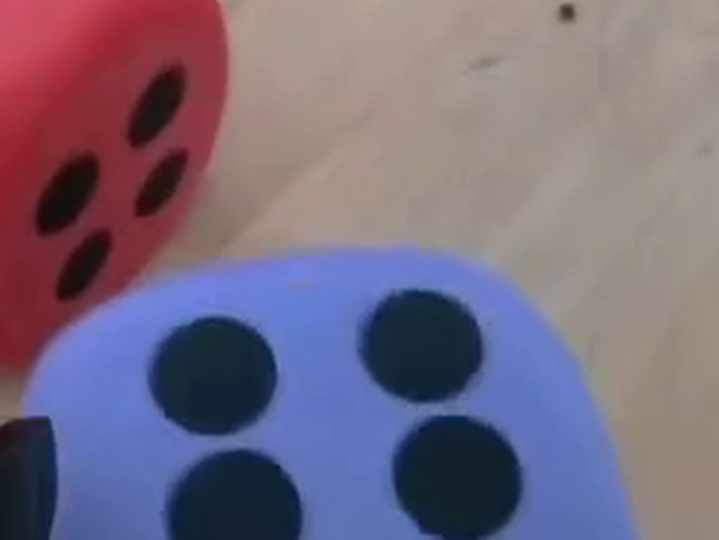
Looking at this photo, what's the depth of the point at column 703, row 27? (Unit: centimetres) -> 27.8
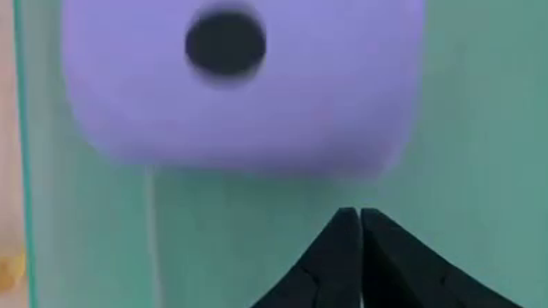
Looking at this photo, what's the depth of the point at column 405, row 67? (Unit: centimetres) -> 10.3
